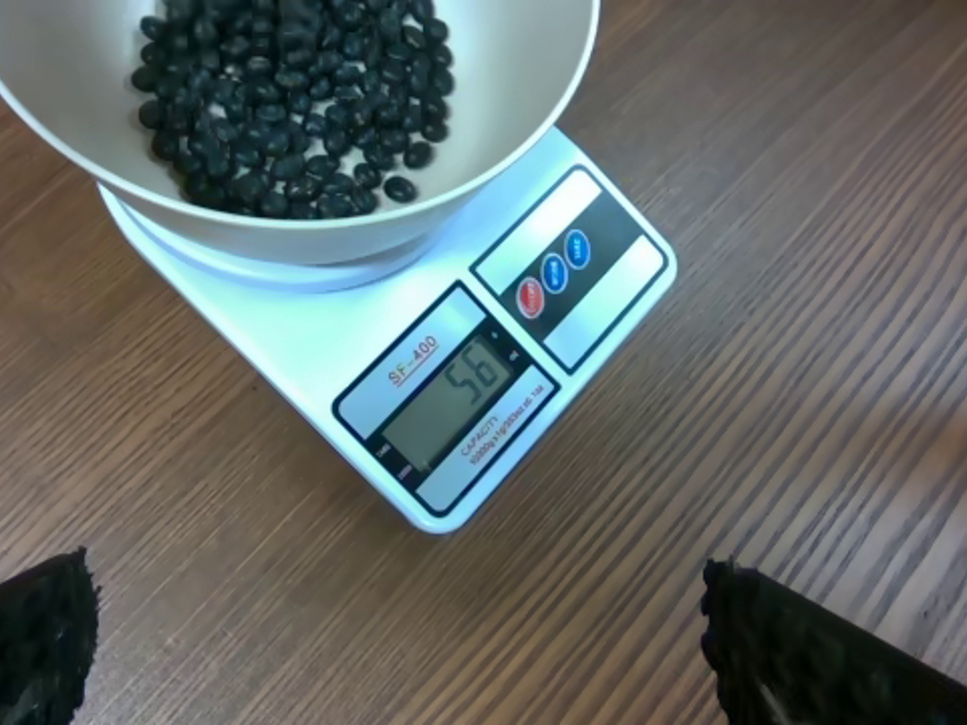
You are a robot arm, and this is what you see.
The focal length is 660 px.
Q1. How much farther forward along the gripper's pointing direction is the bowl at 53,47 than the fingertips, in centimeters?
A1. Looks like 14.1 centimeters.

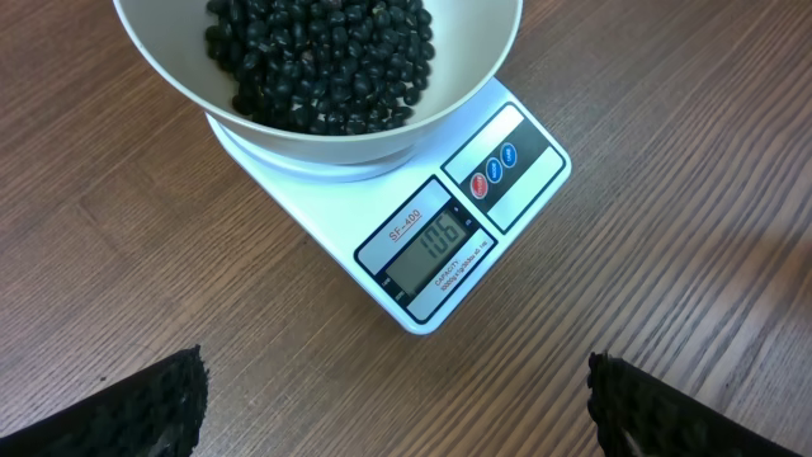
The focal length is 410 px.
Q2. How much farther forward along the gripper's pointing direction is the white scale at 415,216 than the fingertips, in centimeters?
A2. Looks like 14.4 centimeters.

